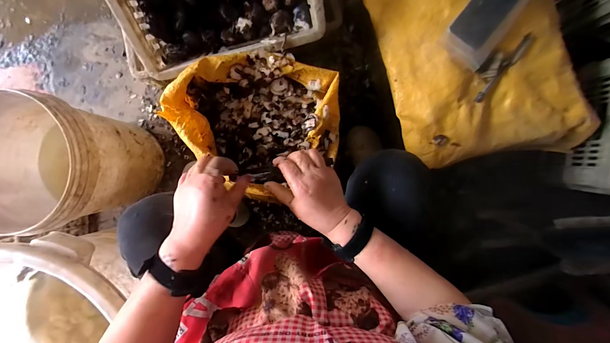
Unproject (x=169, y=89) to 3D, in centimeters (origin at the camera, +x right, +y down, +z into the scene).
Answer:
(-23.3, -14.2, 44.4)

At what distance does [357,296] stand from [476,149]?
455 millimetres

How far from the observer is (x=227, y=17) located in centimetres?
54.4

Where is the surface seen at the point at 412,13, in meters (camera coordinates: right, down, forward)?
(0.232, -0.340, 0.554)

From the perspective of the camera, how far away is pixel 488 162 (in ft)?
3.691

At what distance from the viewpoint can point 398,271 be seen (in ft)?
1.106

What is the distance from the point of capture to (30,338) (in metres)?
0.612

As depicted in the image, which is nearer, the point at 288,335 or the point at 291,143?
the point at 288,335

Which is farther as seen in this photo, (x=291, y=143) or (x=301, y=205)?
(x=291, y=143)

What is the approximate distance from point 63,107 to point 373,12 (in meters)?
0.716

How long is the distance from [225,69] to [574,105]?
0.845 meters

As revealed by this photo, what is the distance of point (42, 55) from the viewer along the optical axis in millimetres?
897

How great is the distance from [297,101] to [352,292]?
1.233ft

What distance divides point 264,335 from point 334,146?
1.272 feet

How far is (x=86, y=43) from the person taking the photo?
90.0cm

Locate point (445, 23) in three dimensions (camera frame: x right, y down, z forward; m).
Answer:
(0.301, -0.318, 0.551)

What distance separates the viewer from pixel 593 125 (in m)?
0.702

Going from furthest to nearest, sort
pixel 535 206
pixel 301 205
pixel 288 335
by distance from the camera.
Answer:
1. pixel 535 206
2. pixel 301 205
3. pixel 288 335

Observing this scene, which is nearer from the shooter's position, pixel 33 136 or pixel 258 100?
pixel 258 100

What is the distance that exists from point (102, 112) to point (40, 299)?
588 millimetres

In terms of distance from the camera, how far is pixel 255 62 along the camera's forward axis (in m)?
0.511

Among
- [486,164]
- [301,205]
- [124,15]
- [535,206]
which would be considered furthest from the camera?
[486,164]

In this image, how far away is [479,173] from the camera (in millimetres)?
1146
